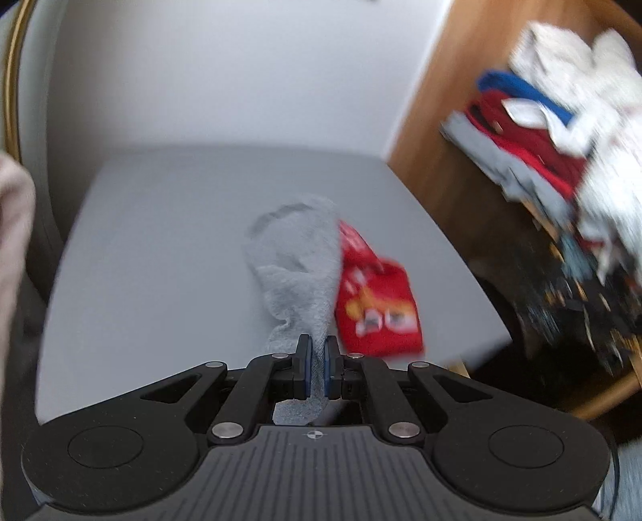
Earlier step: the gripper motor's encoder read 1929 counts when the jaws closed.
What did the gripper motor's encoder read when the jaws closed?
1929 counts
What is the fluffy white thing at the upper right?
It is a fluffy white piece of fabric, perhaps a garment or blanket.
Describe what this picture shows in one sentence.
A black two-fingered gripper holds a soft grey cloth item over a smooth grey surface, next to a red item with a cartoon design, with folded clothes on a wooden shelf to the right.
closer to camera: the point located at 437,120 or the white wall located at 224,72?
the white wall
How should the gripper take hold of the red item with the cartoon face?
Pinch a fold of the fabric and lift gently.
